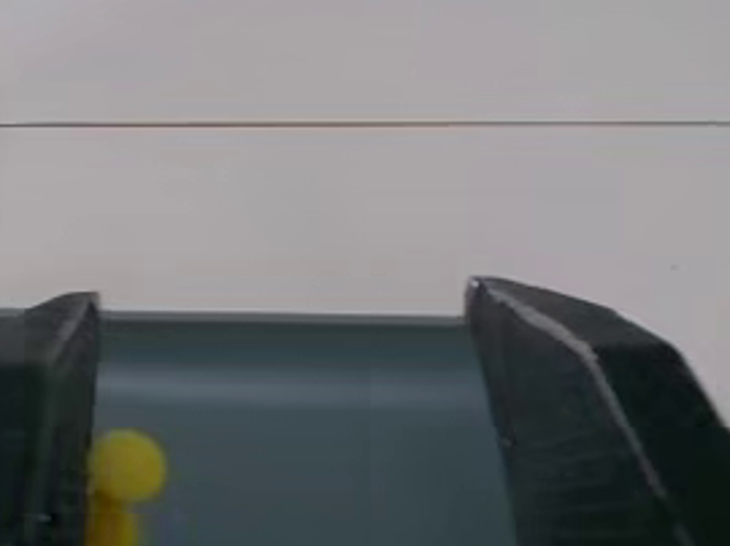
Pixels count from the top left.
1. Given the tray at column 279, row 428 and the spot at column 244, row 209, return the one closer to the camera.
the tray at column 279, row 428
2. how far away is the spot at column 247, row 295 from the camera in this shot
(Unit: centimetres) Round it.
17 cm
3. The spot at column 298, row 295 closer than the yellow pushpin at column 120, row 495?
no
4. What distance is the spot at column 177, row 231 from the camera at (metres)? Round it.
0.18 m
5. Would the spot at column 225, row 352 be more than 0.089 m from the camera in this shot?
yes
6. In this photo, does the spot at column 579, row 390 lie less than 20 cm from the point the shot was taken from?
yes
